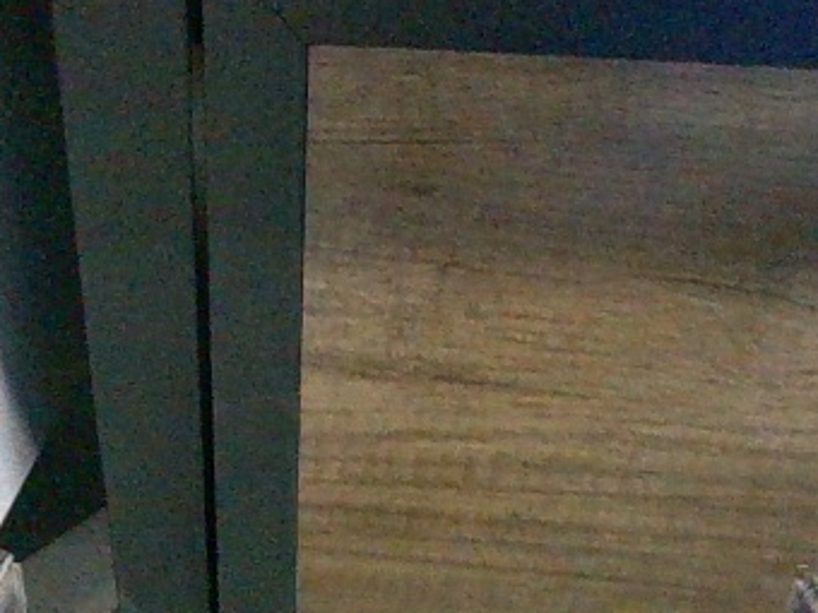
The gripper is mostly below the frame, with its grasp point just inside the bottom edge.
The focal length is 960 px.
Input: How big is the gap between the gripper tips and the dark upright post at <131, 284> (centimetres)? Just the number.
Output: 19.8
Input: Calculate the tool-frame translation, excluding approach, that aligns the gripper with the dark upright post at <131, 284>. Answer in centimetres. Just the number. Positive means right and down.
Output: -6.4, 4.5
